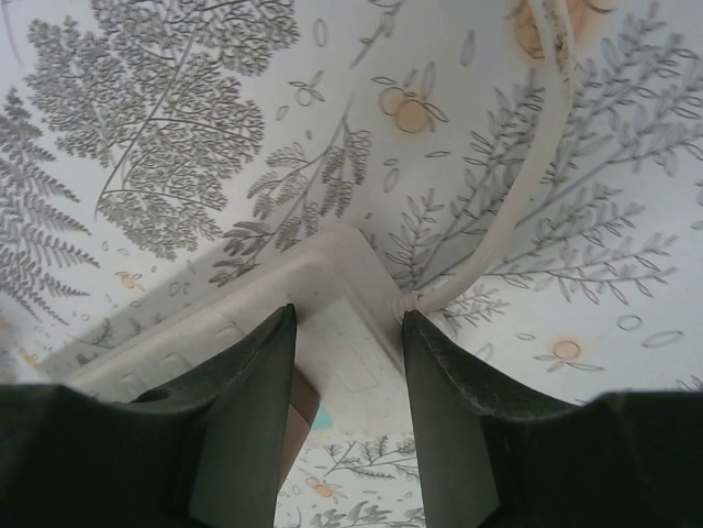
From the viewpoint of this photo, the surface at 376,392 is 16.0 centimetres away.
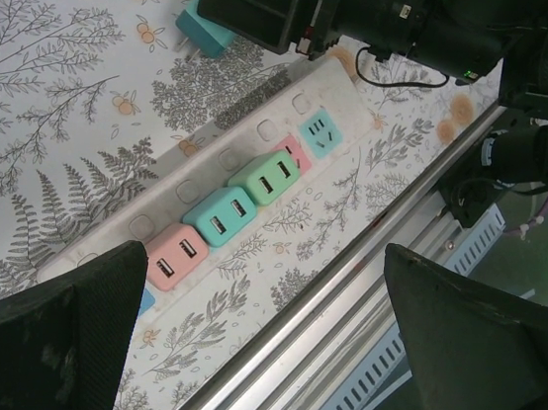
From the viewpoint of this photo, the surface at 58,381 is 8.5 centimetres away.
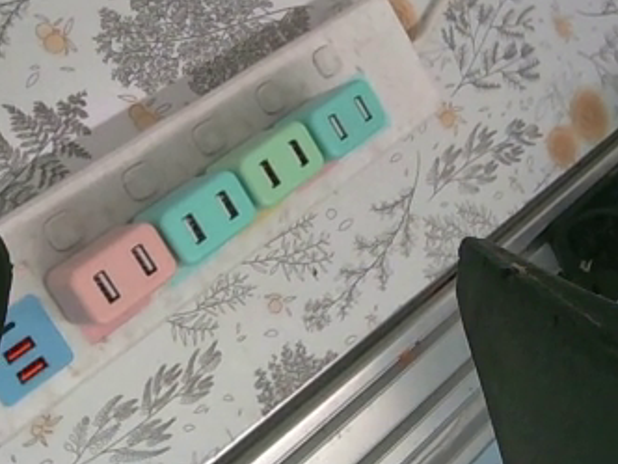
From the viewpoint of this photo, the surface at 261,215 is 35.8 centimetres away.
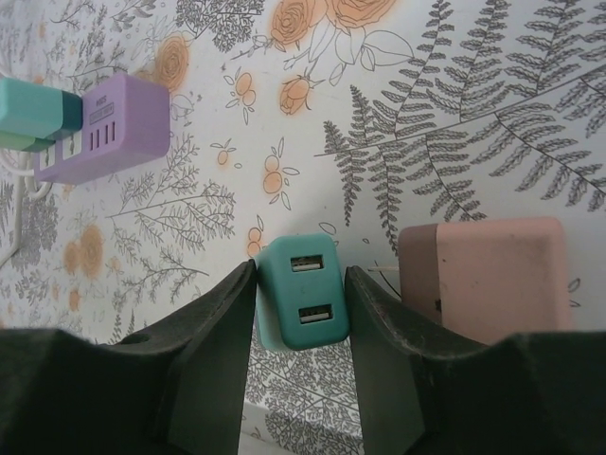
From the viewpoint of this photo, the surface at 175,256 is 24.1 centimetres away.
